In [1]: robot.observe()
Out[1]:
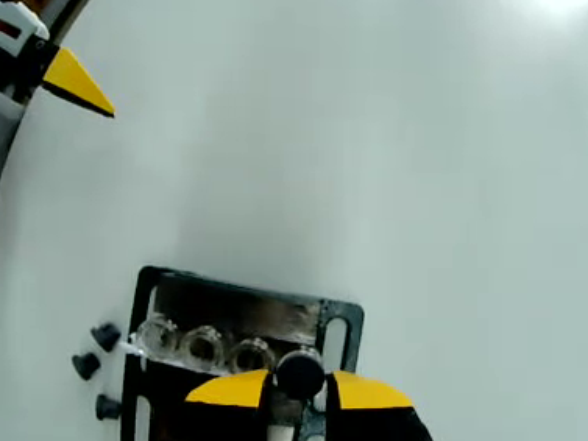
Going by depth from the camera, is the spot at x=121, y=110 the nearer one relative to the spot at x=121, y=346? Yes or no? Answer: no
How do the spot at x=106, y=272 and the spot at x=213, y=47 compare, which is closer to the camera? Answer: the spot at x=106, y=272
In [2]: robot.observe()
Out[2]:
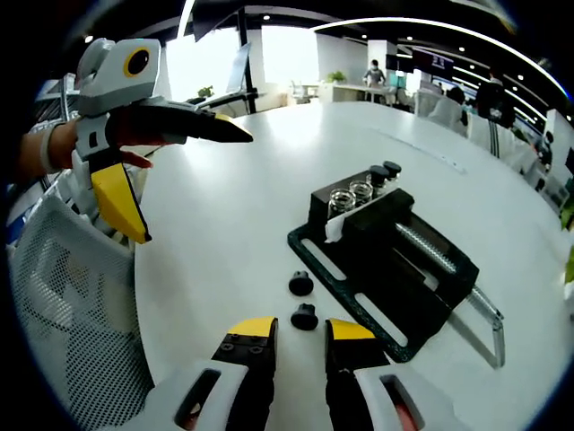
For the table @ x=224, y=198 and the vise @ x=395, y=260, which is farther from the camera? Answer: the table
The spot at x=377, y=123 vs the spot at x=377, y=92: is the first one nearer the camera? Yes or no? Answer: yes
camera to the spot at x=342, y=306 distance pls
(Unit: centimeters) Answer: 13.5 cm
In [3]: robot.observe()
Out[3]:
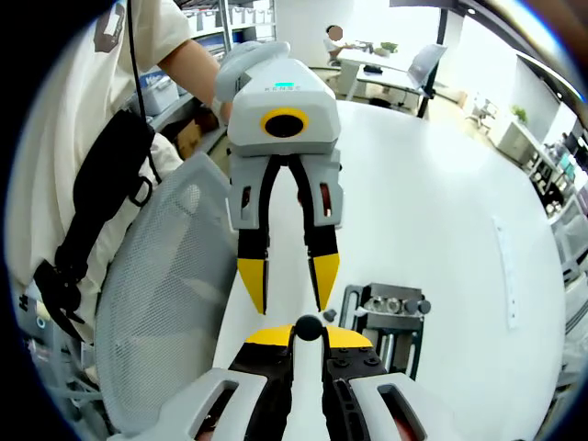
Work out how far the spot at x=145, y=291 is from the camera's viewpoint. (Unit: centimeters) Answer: 19.4 cm
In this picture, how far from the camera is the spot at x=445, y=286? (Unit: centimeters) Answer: 27.4 cm
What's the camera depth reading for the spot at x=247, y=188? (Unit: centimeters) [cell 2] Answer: 25.9 cm
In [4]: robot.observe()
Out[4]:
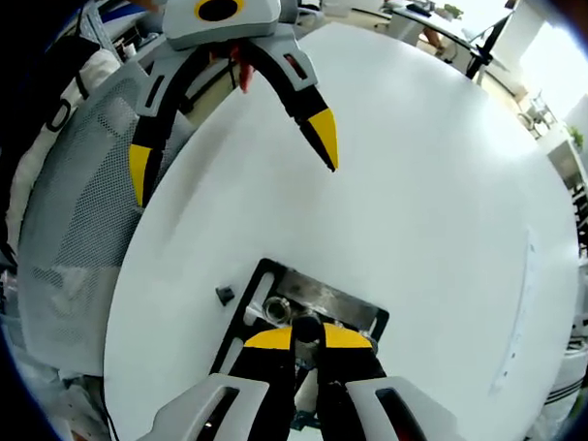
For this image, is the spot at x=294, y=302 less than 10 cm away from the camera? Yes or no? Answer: no
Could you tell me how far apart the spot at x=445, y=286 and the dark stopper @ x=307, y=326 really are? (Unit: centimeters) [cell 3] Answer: 30.1 cm
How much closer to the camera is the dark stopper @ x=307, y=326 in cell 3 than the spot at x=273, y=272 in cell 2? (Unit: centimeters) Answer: 4.3 cm
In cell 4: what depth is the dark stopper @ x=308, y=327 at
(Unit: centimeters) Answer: 11.6 cm
